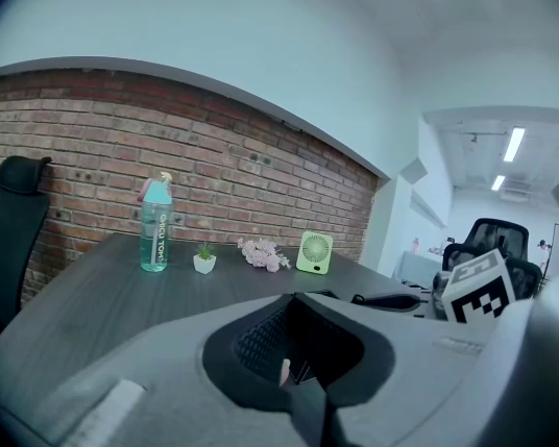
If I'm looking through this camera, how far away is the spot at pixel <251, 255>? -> Approximately 60 cm.
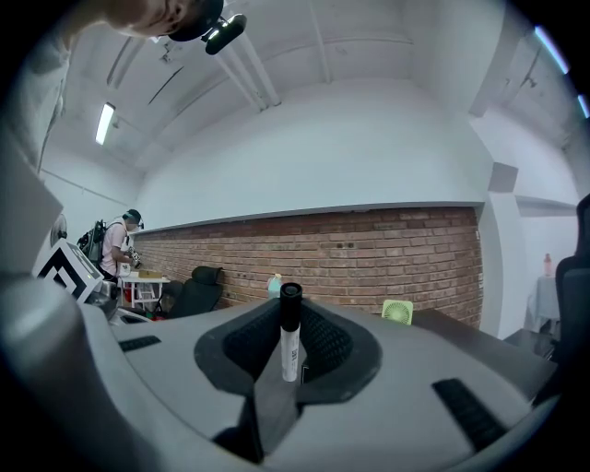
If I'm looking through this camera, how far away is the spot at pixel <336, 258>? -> Approximately 88 cm.
